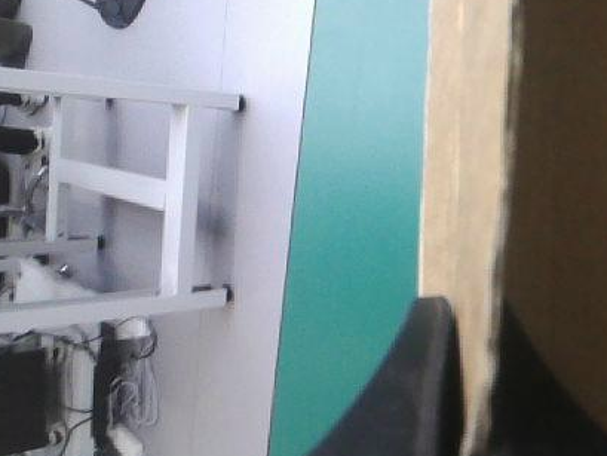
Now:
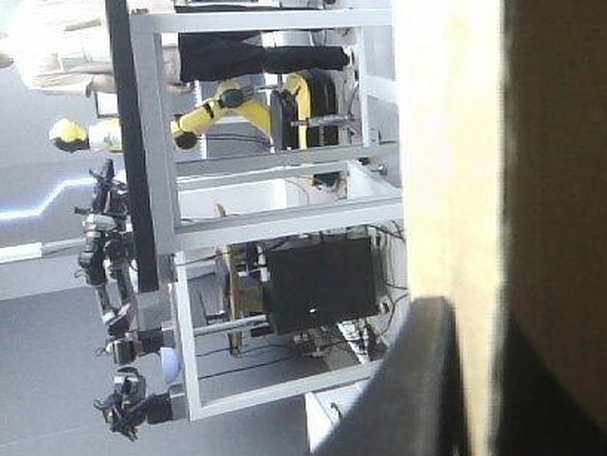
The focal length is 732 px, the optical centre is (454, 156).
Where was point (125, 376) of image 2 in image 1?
out of view
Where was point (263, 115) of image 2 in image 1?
out of view
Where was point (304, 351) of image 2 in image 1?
out of view
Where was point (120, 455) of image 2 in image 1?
out of view
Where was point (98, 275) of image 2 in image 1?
out of view
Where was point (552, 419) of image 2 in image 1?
on the gripper
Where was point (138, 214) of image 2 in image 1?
out of view
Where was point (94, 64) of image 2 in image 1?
out of view
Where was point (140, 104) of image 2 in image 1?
out of view
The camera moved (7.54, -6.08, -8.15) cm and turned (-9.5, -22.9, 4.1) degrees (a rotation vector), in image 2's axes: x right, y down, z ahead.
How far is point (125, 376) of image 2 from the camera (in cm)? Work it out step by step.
Match in image 1: out of view, so can't triangulate
Depth ≈ 247.6 cm
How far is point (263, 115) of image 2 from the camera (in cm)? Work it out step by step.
Match in image 1: out of view, so can't triangulate
Depth ≈ 319.4 cm
